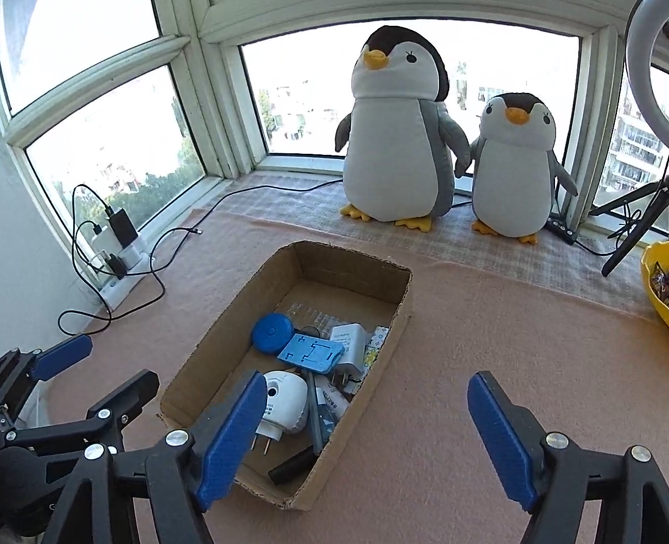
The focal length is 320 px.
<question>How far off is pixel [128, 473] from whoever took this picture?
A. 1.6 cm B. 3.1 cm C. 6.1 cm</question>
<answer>C</answer>
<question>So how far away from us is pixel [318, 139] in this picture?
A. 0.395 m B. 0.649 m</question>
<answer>B</answer>
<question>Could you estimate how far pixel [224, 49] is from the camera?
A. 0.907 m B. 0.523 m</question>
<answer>B</answer>
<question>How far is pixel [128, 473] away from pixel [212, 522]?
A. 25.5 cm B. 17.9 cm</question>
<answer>A</answer>
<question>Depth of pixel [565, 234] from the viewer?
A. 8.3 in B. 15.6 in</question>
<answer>B</answer>
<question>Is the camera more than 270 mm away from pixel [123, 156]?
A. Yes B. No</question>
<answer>A</answer>
